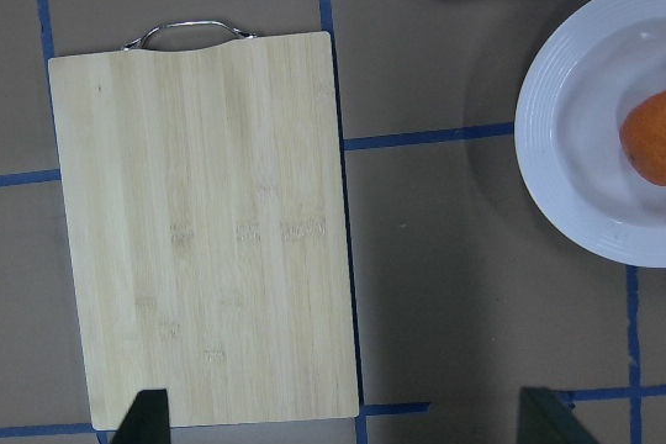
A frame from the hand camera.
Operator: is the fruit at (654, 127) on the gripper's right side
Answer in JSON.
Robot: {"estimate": true}
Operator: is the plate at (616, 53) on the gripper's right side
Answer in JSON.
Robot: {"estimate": true}
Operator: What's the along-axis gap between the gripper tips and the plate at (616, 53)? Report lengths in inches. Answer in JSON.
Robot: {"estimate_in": 12.2}
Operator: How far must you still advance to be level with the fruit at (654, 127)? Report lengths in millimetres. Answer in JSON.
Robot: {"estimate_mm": 282}
